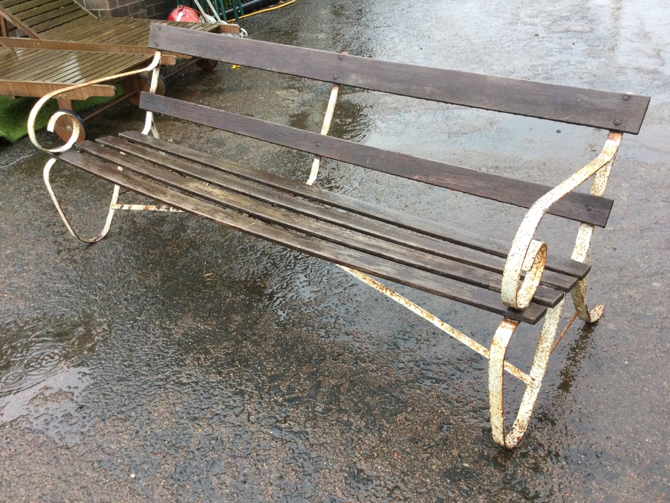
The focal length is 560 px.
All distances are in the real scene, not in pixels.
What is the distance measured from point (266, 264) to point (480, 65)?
11.6 ft

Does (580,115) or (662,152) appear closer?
(580,115)

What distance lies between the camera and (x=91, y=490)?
6.80ft

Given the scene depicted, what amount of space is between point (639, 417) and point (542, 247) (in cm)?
101

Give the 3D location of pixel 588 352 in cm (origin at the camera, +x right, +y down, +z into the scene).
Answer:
(114, 45, 251)

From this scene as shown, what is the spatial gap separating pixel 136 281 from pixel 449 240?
5.94 feet

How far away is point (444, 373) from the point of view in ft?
8.07

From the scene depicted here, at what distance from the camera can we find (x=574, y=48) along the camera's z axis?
5809 millimetres

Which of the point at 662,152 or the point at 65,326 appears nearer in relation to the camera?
the point at 65,326

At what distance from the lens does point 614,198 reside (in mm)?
3559

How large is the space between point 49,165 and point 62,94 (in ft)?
3.50

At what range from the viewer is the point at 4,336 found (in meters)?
2.82

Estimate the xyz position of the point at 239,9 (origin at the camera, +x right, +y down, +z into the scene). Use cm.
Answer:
(-131, -332, 767)

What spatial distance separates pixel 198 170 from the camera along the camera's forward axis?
2.98m

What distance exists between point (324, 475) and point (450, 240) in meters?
1.03

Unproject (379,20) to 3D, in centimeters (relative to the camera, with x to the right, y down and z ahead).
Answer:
(57, -297, 720)

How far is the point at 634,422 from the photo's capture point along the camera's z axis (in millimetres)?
2178

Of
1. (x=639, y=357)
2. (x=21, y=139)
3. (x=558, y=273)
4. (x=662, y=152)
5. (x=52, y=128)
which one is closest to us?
(x=558, y=273)

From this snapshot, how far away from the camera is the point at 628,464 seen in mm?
2027

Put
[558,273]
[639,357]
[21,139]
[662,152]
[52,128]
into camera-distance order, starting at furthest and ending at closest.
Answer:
1. [21,139]
2. [662,152]
3. [52,128]
4. [639,357]
5. [558,273]

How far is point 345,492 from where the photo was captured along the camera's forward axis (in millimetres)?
2004

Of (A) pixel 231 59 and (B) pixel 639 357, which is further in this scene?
(A) pixel 231 59

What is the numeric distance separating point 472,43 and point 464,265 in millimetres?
4710
